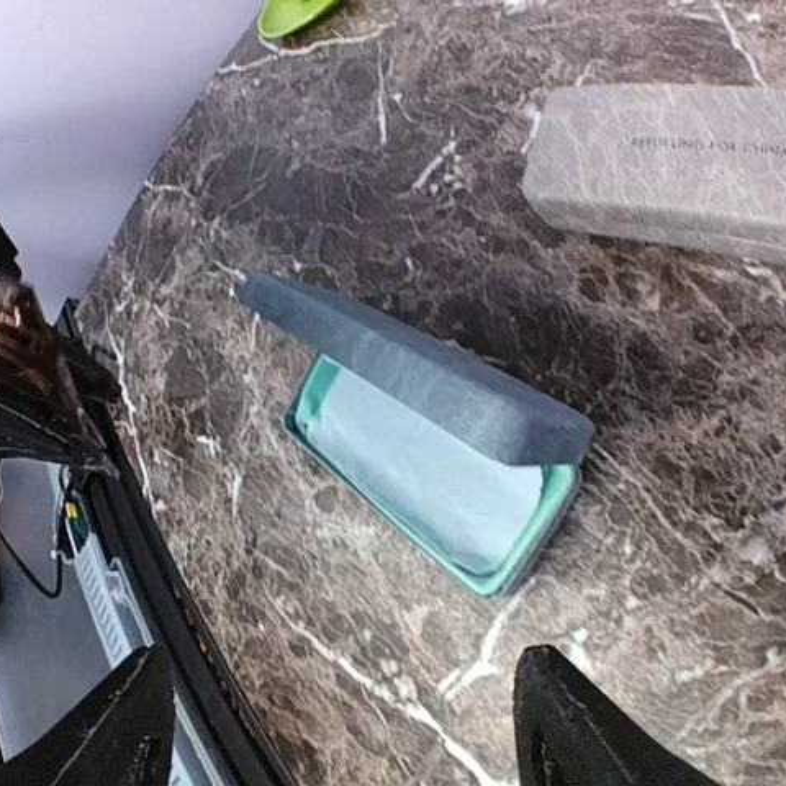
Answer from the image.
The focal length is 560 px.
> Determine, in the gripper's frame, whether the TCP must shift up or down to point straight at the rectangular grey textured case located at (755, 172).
It's up.
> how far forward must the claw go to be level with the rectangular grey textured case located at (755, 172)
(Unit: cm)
About 11.6 cm along the axis.
